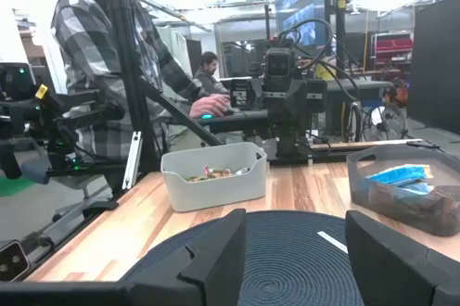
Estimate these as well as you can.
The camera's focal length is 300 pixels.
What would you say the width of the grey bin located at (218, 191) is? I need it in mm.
around 183 mm
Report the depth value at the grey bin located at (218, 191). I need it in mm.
around 551 mm
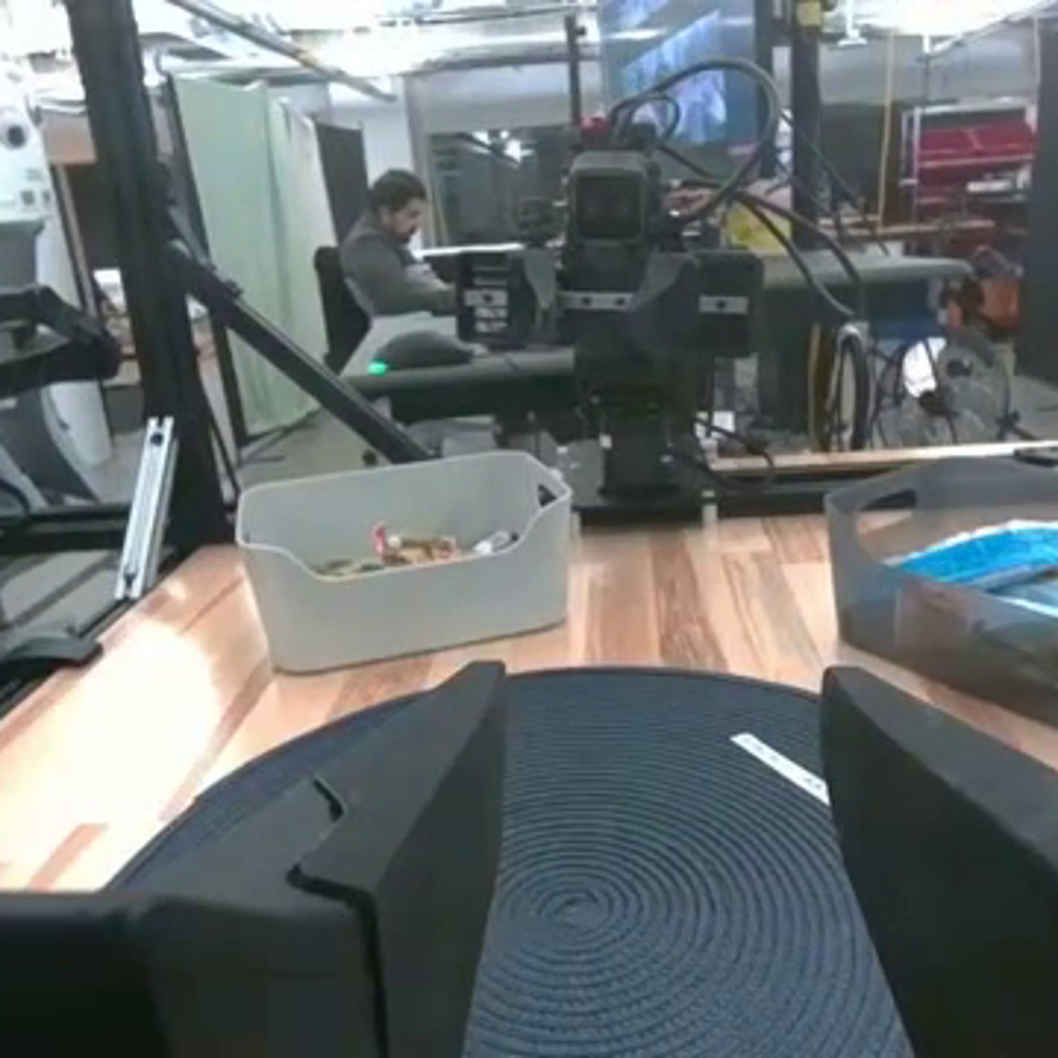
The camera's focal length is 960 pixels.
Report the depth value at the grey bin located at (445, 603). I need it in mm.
around 556 mm
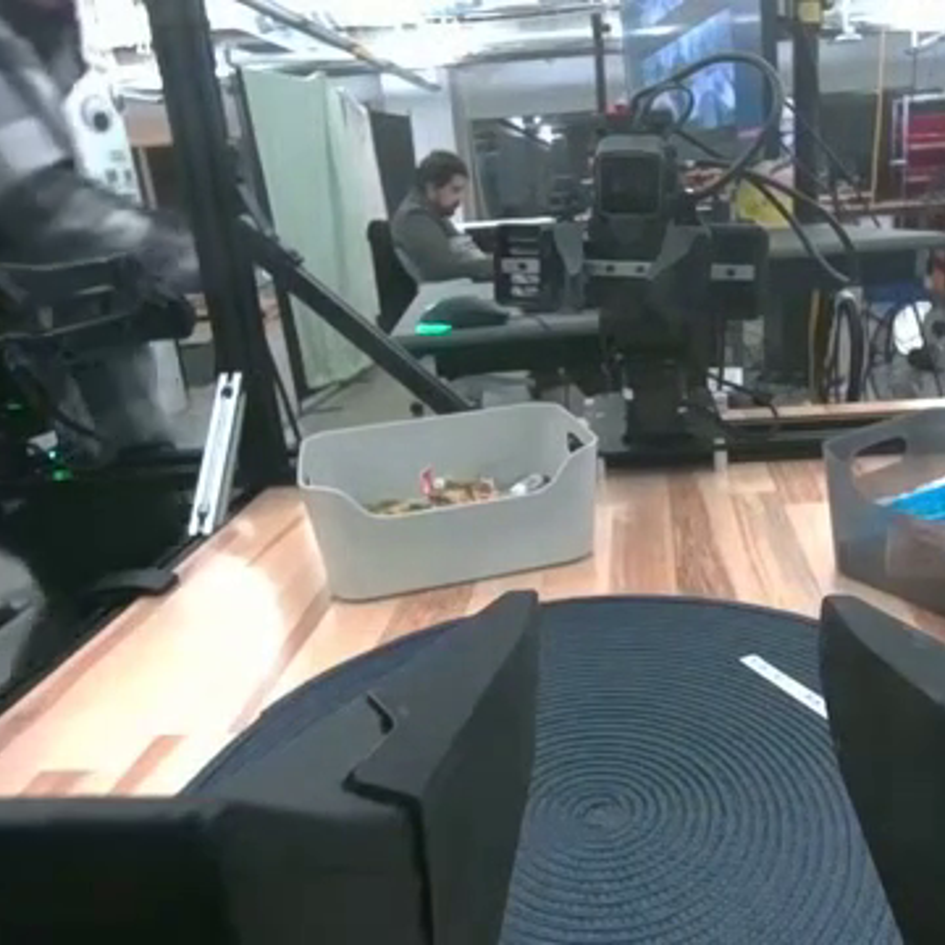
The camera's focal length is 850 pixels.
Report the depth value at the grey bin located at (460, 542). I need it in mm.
around 551 mm
